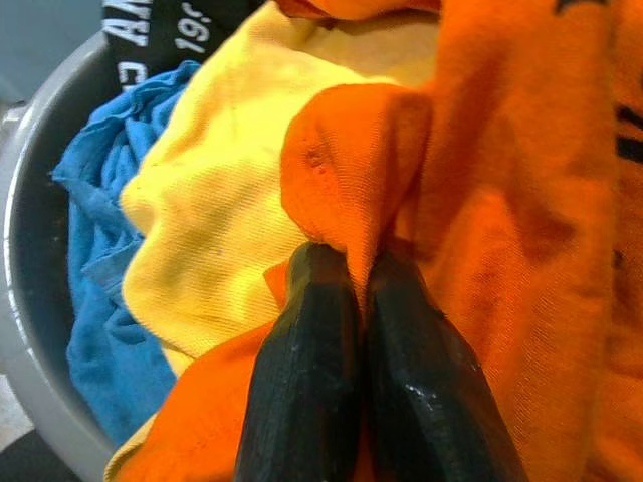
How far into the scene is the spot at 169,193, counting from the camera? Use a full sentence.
The spot at 169,193 sits 119 millimetres from the camera.
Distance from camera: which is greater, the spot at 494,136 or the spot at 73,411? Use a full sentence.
When the spot at 494,136 and the spot at 73,411 are compared by camera distance, the farther is the spot at 73,411.
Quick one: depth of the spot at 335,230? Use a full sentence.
Looking through the camera, the spot at 335,230 is about 84 millimetres away.
